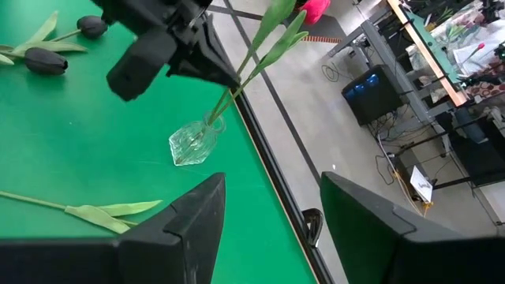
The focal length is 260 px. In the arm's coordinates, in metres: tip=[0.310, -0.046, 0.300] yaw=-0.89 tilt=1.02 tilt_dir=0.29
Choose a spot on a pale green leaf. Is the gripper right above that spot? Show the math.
Pale green leaf: at (90, 213)
Going straight down, the gripper lands at: (136, 259)
Offset right in the image ≈ -0.070 m
Offset up in the image ≈ 0.050 m
Image right, in the arm's axes = (cos(yaw), sin(yaw)) = (cos(-0.89), sin(-0.89)) = (0.629, -0.777)
Image up, in the arm's axes = (-sin(yaw), cos(yaw)) = (0.777, 0.629)
Move = offset right · image right + offset up · image up = -0.070 · (0.629, -0.777) + 0.050 · (0.777, 0.629) = (-0.005, 0.086) m
Goal = tip + move = (0.310, -0.046) + (-0.005, 0.086) = (0.305, 0.040) m
Distance to move = √((-0.005)² + 0.086²) = 0.086 m
Lined up (within 0.02 m)? 0.086 ≥ 0.02, so no
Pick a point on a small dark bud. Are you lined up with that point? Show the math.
Small dark bud: at (44, 62)
Going straight down, the gripper lands at: (136, 259)
Offset right in the image ≈ -0.181 m
Offset up in the image ≈ 0.233 m
Image right, in the arm's axes = (cos(yaw), sin(yaw)) = (cos(-0.89), sin(-0.89)) = (0.629, -0.777)
Image up, in the arm's axes = (-sin(yaw), cos(yaw)) = (0.777, 0.629)
Move = offset right · image right + offset up · image up = -0.181 · (0.629, -0.777) + 0.233 · (0.777, 0.629) = (0.067, 0.287) m
Goal = tip + move = (0.310, -0.046) + (0.067, 0.287) = (0.377, 0.241) m
Distance to move = √(0.067² + 0.287²) = 0.295 m
Lined up (within 0.02 m)? 0.295 ≥ 0.02, so no
